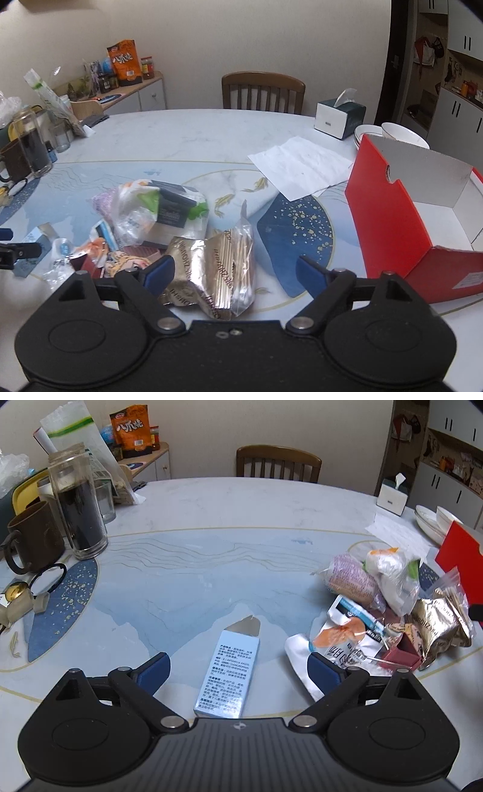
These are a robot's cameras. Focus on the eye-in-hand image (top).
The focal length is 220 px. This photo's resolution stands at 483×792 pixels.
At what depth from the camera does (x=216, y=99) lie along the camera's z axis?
123.2 cm

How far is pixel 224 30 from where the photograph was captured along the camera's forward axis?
0.962 m

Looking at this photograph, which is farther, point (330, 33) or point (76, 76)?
point (330, 33)

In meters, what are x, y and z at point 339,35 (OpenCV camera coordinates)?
(0.529, -0.871, 0.900)

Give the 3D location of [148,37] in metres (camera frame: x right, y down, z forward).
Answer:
(-0.527, -0.926, 0.982)

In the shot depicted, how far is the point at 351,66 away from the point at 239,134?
0.987 metres

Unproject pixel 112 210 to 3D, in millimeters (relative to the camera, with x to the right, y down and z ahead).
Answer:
(-143, 15, 223)

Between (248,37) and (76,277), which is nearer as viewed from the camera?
(76,277)

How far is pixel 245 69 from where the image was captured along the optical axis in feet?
3.625

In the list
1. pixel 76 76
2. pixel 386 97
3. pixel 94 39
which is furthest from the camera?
pixel 386 97

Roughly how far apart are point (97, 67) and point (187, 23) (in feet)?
1.809

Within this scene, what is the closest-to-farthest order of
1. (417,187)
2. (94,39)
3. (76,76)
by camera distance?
1. (417,187)
2. (76,76)
3. (94,39)

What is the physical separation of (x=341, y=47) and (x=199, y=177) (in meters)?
1.149

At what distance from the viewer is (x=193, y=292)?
179mm

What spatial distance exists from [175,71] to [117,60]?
351 mm

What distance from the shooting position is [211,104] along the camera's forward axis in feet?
4.111

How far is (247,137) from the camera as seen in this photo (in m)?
0.493

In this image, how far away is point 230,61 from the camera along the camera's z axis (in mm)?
1080

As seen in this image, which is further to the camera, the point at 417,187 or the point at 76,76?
the point at 76,76

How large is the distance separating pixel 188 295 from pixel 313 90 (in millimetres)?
1262

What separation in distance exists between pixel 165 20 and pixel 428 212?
4.607ft

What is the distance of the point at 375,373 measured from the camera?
3.1cm

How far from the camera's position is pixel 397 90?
2244 millimetres
